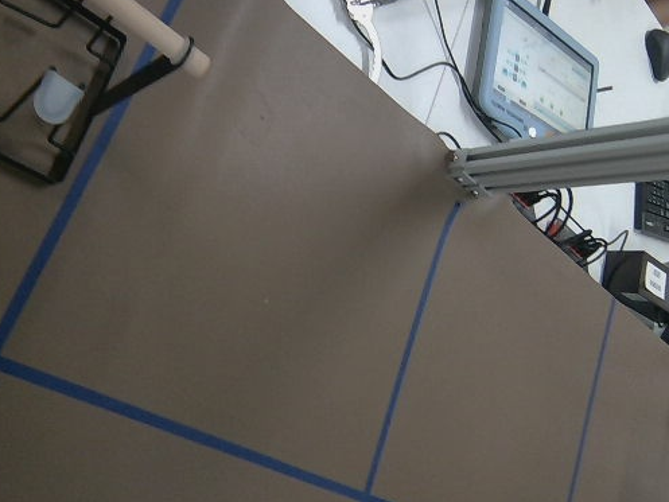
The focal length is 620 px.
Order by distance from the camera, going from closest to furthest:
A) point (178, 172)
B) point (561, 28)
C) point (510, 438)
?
point (178, 172) < point (510, 438) < point (561, 28)

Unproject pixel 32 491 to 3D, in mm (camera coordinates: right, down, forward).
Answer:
(-222, 177, 455)

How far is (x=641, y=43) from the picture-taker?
1312 mm

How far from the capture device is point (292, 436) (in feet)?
1.989

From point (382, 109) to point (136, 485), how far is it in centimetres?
44.3

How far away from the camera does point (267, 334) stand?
0.587 meters

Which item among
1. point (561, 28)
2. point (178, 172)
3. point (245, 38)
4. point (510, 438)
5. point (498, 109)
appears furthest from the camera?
point (561, 28)

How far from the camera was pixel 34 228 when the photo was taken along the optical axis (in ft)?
1.489

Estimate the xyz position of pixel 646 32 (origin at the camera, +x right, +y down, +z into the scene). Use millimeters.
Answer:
(657, -460, 1331)

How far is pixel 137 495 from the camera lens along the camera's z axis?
507mm

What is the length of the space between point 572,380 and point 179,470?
61.6 centimetres

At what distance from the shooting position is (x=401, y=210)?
0.703 meters

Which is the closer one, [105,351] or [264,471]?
[105,351]

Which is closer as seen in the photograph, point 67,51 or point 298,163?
point 67,51

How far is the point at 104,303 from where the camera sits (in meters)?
0.489

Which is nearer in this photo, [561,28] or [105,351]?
[105,351]

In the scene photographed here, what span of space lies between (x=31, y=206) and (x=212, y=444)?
0.254m

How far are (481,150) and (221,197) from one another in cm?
32.5

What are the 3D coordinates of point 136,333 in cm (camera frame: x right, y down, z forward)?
(-16.2, 6.7, 50.6)

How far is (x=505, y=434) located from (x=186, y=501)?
448 millimetres

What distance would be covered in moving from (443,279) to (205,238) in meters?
0.318

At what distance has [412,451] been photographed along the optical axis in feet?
2.336

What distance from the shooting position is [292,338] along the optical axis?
607mm
